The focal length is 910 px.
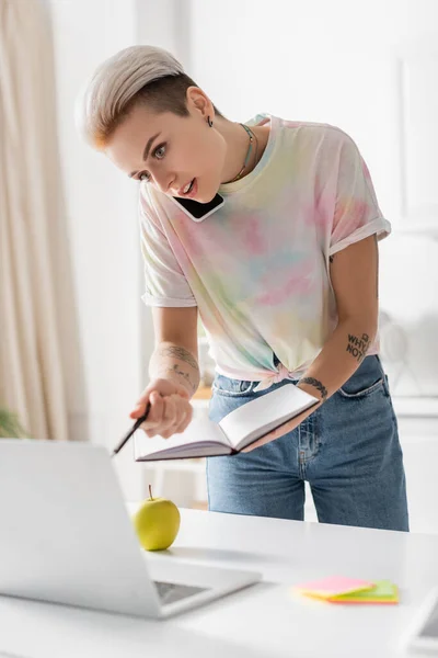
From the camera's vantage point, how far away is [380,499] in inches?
64.8

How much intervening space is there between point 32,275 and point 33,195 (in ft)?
1.05

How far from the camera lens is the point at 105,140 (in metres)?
1.43

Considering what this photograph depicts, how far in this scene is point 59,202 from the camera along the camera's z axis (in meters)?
3.80

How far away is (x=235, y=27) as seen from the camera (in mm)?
3691

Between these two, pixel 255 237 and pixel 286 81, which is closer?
pixel 255 237

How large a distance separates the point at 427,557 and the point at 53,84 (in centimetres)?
305

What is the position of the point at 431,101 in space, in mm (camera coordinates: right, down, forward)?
(745, -794, 3172)

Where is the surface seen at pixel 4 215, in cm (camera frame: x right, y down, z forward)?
(-84, -45, 356)

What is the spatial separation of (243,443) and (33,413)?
249cm

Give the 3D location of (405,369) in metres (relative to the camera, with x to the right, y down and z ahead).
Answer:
(0.69, 0.15, 3.35)

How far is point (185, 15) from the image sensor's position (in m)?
3.81

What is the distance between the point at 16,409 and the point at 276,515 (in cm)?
204

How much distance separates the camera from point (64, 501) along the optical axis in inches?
39.9

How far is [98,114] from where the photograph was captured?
54.7 inches

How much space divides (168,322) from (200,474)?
6.79 ft

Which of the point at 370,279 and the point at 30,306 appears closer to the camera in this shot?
the point at 370,279

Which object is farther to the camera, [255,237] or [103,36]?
[103,36]

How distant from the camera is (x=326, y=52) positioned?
11.4 ft

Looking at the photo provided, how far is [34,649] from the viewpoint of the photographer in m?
0.93

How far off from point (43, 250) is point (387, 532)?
2565 mm
